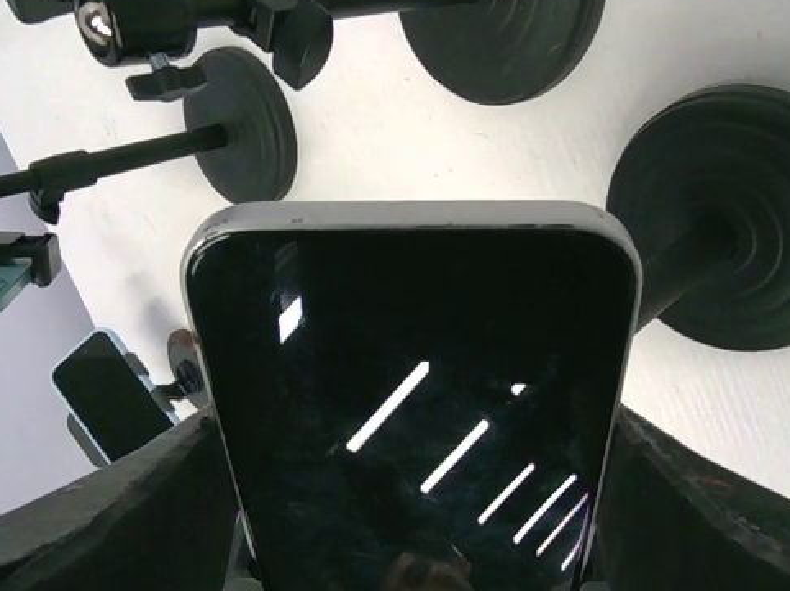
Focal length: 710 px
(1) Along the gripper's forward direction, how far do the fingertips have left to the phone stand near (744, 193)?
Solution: 13.6cm.
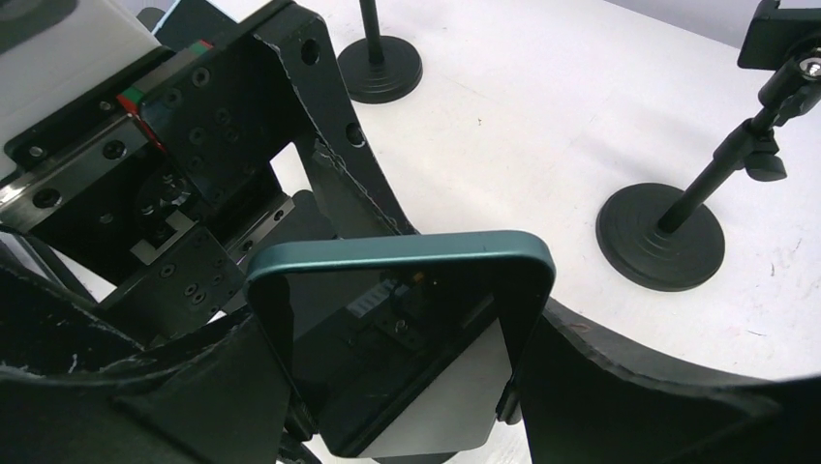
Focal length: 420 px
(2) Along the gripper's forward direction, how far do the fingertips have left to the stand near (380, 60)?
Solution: 42.1cm.
